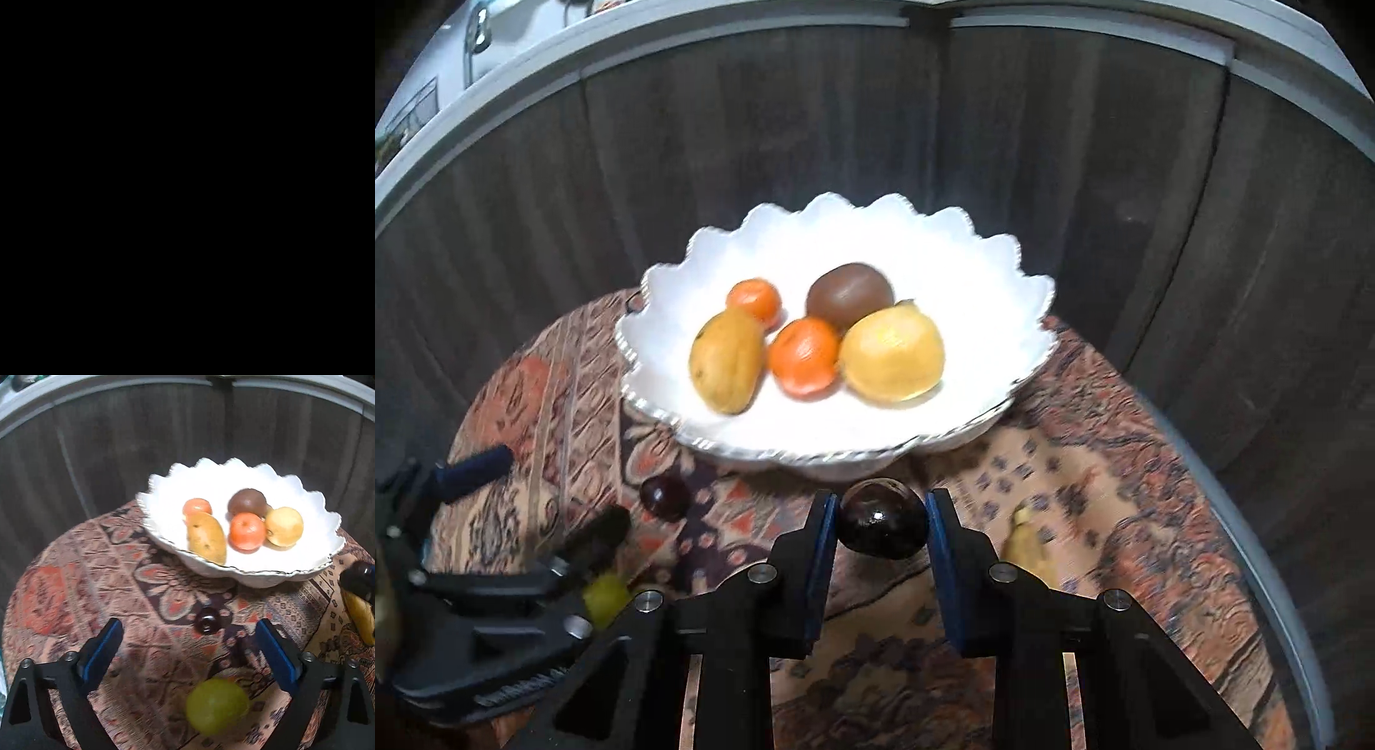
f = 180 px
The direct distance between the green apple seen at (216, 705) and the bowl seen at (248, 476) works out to 35.1 cm.
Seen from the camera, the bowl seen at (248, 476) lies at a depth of 30.0 cm.
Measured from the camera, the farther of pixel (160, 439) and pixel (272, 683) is pixel (160, 439).
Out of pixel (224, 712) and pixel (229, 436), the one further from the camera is pixel (229, 436).
